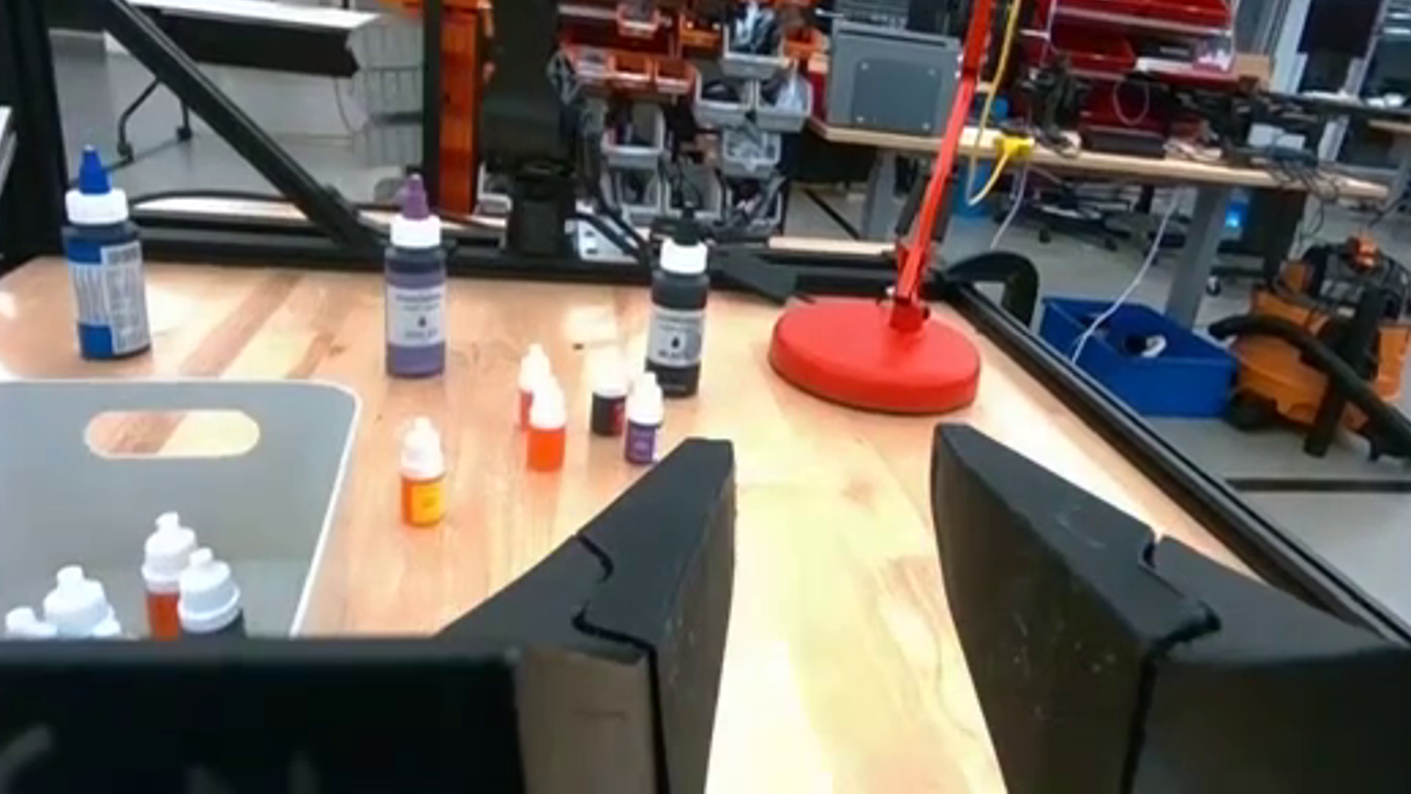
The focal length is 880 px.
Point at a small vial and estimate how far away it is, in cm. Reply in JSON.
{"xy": [547, 421], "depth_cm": 44.3}
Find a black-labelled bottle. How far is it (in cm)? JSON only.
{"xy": [680, 274], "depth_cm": 52.2}
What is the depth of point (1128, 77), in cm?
348.1
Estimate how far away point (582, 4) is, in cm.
235.7
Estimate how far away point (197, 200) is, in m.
0.763
